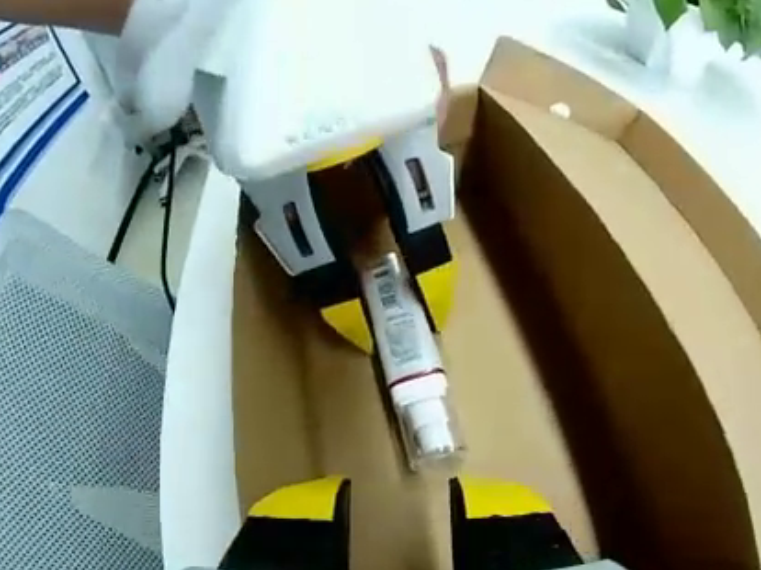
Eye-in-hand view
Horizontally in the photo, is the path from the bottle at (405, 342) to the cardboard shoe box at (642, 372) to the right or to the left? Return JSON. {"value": "right"}
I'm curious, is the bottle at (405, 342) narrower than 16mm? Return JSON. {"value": false}
